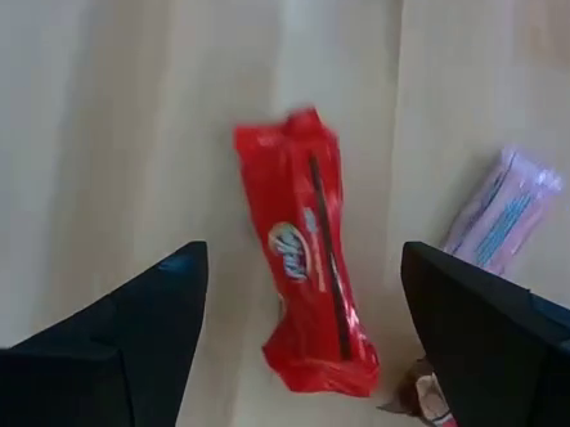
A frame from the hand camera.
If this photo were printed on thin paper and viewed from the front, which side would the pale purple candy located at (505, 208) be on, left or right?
right
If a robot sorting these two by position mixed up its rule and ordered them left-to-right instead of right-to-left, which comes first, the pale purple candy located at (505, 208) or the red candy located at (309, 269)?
the red candy
